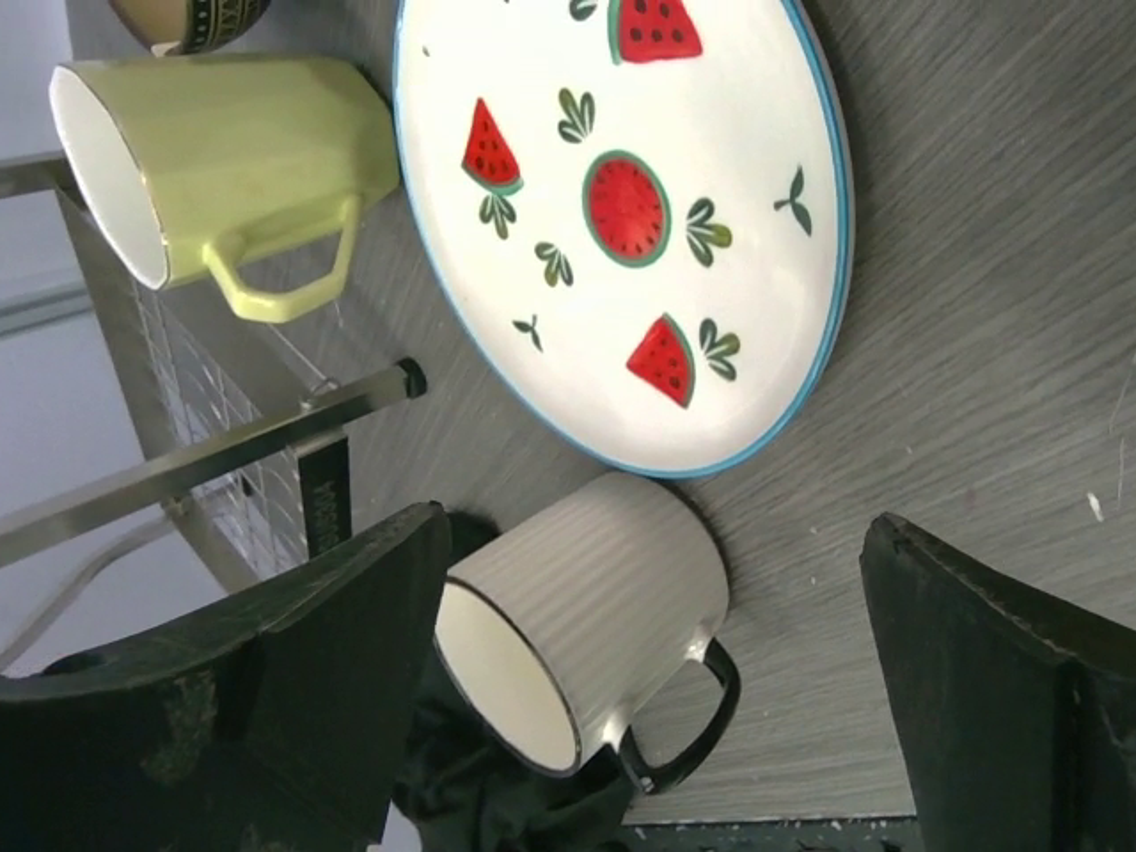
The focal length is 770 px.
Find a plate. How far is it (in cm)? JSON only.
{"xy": [627, 146], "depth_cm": 25.2}
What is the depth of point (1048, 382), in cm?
20.1
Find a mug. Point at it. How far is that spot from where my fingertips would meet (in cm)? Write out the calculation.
Where the fingertips would meet: at (651, 529), depth ≈ 14.9 cm
Mug: at (584, 604), depth ≈ 26.9 cm
Forward = object depth - fingertip depth = 26.9 - 14.9 = 12.0 cm
Right of the fingertips ≈ -2.6 cm
Down from the fingertips ≈ 4.1 cm
Distance = √(forward² + right² + down²) = √(12.0² + (-2.6)² + 4.1²) = 12.9 cm
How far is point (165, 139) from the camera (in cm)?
26.7
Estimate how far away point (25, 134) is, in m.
0.64
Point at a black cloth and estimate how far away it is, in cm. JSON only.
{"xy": [480, 803], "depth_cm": 42.7}
